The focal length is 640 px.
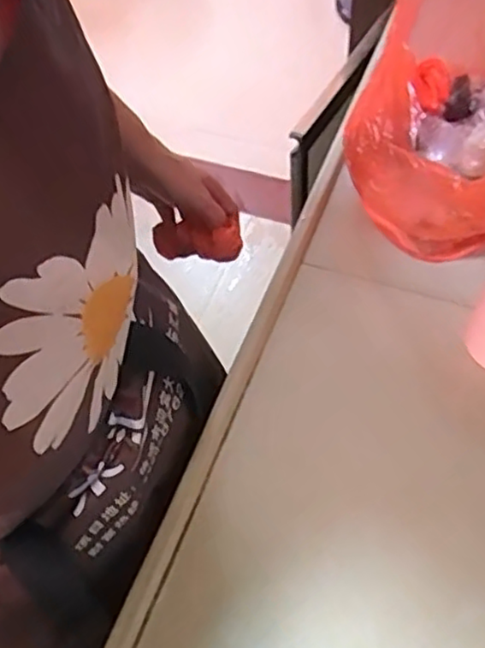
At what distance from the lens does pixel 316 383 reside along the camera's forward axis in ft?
1.872

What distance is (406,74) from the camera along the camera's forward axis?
1.800 feet

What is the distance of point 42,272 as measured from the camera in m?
0.260

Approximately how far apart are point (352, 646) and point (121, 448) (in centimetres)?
21.6

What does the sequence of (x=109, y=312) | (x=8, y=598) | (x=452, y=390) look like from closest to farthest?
(x=109, y=312), (x=8, y=598), (x=452, y=390)

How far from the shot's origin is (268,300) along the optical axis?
60.7 centimetres

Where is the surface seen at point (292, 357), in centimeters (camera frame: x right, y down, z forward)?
(4.6, 3.1, 58.5)

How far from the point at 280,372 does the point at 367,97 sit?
26.7 centimetres

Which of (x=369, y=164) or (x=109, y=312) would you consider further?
(x=369, y=164)

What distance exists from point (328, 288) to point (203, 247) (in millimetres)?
132

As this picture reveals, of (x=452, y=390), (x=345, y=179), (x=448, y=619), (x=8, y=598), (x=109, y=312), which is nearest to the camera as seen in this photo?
(x=109, y=312)

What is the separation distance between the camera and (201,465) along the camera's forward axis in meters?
0.522

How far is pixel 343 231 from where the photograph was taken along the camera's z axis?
645 mm

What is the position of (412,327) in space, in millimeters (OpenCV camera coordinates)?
(157, 4, 587)

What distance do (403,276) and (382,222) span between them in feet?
0.182

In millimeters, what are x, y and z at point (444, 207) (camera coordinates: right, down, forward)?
(175, -100, 559)

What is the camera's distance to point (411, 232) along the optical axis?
59.3cm

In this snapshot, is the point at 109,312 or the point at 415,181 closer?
the point at 109,312

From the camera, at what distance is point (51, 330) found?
28.1 centimetres

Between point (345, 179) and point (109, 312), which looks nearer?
point (109, 312)

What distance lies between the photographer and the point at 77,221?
258 millimetres

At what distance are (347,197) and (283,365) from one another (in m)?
0.190

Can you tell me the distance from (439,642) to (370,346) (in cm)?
25.3
